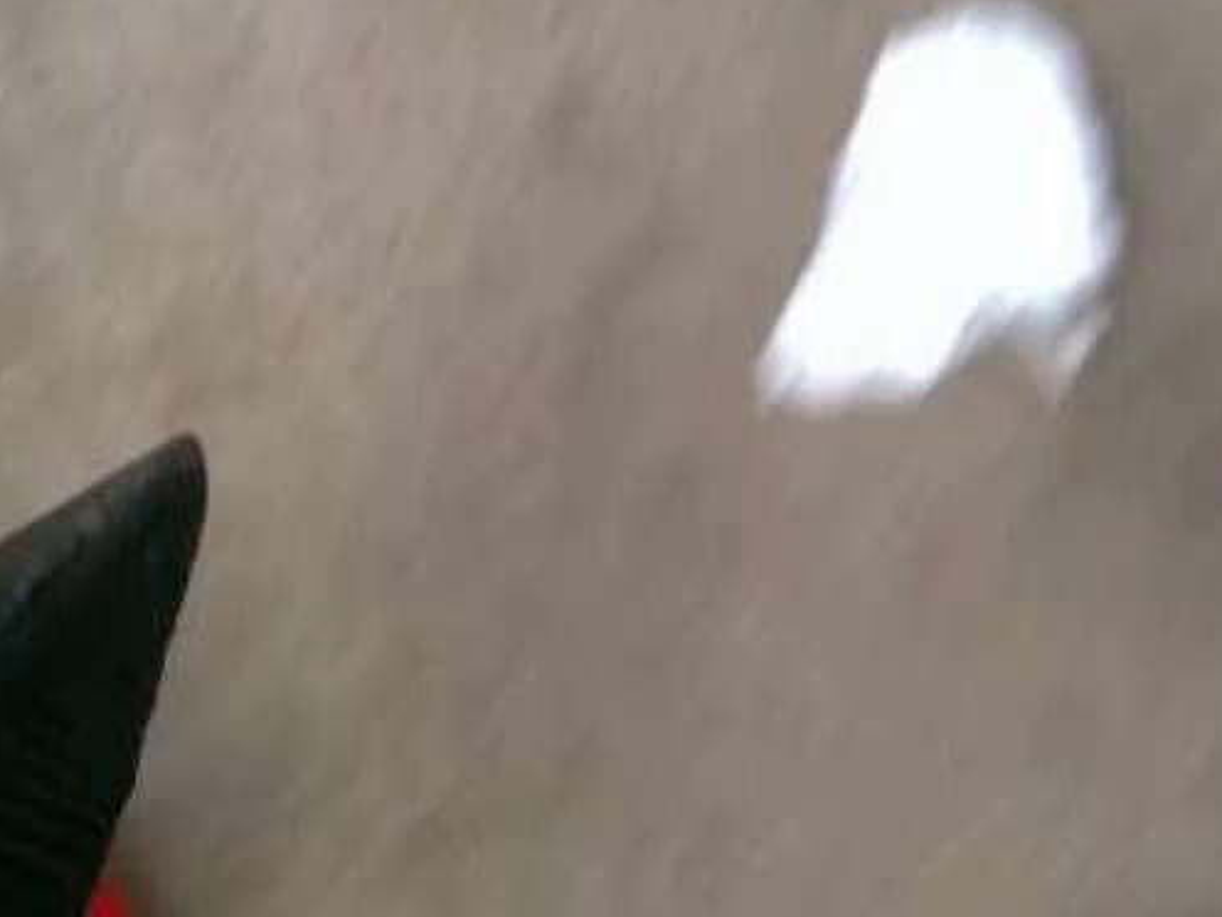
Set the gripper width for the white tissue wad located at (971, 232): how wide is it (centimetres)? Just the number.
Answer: 7.8
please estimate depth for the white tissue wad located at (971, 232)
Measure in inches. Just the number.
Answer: 12.4
